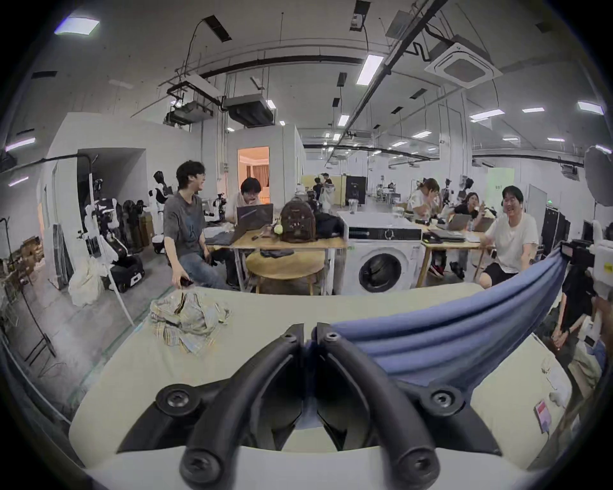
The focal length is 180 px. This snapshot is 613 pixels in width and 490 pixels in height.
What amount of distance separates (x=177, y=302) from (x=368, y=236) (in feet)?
3.721

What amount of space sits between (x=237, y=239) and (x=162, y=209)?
8.703 feet

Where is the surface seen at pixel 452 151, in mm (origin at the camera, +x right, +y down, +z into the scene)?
(4865, -3145, 4255)

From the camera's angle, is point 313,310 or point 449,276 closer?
point 313,310

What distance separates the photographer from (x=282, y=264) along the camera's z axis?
62.38 inches

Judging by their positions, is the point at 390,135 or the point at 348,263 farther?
the point at 390,135

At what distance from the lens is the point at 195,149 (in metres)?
4.487

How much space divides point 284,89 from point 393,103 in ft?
14.128

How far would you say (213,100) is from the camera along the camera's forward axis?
3.446 m

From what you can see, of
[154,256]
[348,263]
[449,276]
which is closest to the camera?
[348,263]

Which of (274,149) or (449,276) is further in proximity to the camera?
(274,149)

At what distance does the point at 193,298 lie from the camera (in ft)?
1.907

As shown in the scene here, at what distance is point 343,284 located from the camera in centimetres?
131.1

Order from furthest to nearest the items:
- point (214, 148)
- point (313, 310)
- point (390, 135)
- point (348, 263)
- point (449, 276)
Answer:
point (390, 135), point (214, 148), point (449, 276), point (348, 263), point (313, 310)

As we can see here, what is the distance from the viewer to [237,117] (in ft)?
13.305

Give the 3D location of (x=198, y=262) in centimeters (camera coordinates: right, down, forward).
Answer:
(-82.0, 13.0, 122.0)

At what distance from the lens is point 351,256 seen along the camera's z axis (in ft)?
4.027

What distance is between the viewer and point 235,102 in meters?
3.524

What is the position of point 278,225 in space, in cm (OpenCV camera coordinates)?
(-18.2, -12.7, 114.7)

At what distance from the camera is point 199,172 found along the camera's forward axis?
1.153m

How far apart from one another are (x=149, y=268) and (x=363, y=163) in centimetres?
786.3

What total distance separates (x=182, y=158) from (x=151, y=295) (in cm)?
430.3

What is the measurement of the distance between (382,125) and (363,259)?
8.063 meters
